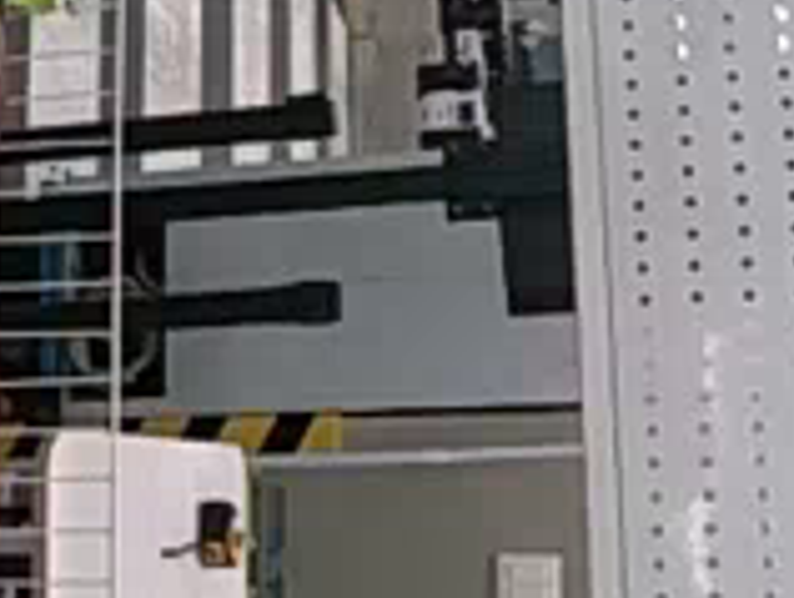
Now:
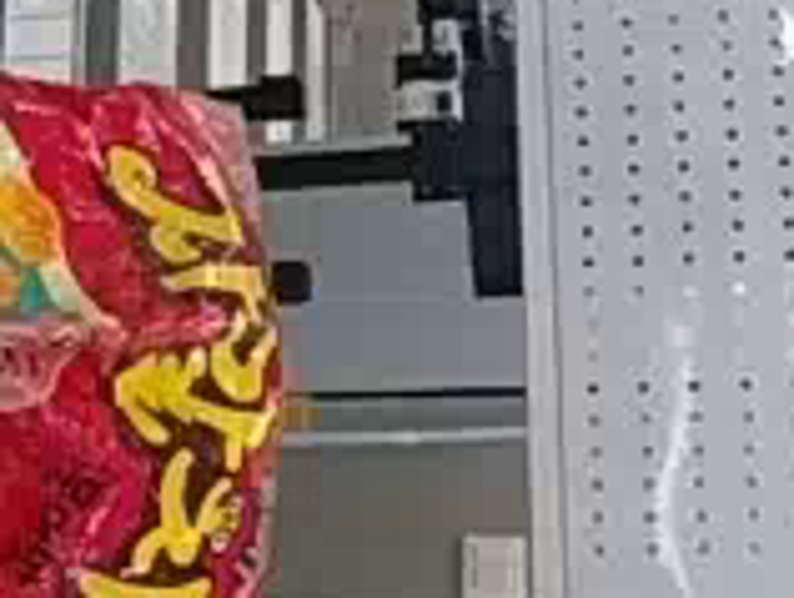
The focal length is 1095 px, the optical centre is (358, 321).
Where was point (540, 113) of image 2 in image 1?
[591, 133]
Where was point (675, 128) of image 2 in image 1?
[732, 157]
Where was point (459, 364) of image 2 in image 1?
[495, 381]
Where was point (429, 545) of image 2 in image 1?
[465, 566]
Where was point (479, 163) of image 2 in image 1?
[516, 180]
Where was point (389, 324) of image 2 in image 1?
[420, 341]
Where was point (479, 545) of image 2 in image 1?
[514, 565]
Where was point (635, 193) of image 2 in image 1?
[691, 225]
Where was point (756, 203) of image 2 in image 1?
out of view
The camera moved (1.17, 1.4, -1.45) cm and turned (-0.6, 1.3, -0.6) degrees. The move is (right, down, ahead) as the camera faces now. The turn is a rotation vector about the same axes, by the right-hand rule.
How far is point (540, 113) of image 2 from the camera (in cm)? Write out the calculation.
Same point in image 1: (591, 133)
Lens distortion: small
Without the rotation = (591, 133) rotated by (0.6, -1.3, 0.6) degrees = (568, 124)
Shift in x = 568 - 540 = 28 px
Pixels from centre = 568 - 358 = 210 px
Depth = (focal length * move right - pixels from centre * move ahead) / shift = (1095 * 1.17 - 210 * (-1.45)) / 28 = (1281.15 - (-304.5)) / 28 = 1585.65 / 28 = 56.6 cm
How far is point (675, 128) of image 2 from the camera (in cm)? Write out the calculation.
Same point in image 1: (732, 157)
Lens distortion: small
Without the rotation = (732, 157) rotated by (0.6, -1.3, 0.6) degrees = (707, 150)
Shift in x = 707 - 675 = 32 px
Pixels from centre = 707 - 358 = 349 px
Depth = (focal length * move right - pixels from centre * move ahead) / shift = (1095 * 1.17 - 349 * (-1.45)) / 32 = (1281.15 - (-506.05)) / 32 = 1787.2 / 32 = 55.9 cm
